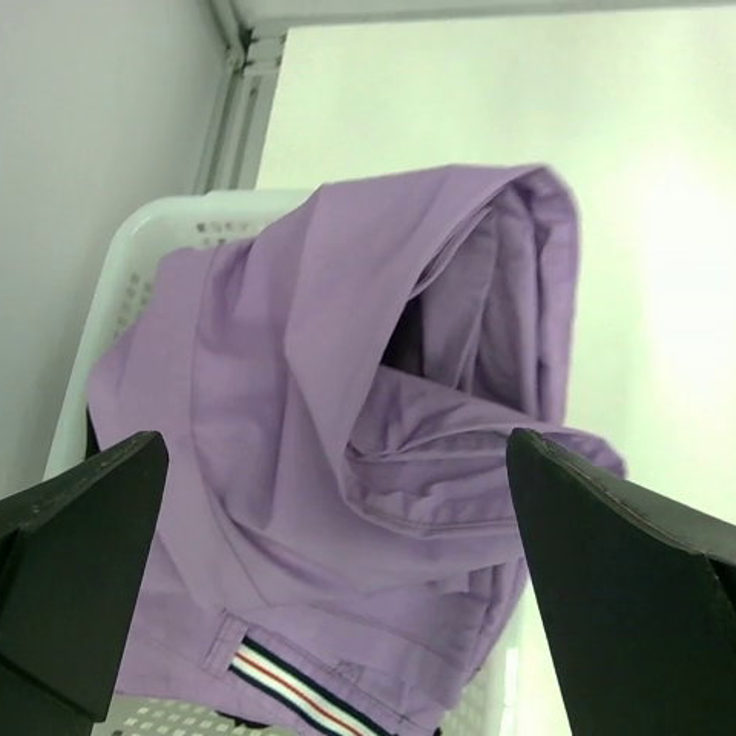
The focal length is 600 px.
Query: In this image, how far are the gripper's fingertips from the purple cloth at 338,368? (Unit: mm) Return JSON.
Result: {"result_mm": 87}
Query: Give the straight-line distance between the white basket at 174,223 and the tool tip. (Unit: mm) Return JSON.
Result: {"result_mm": 301}
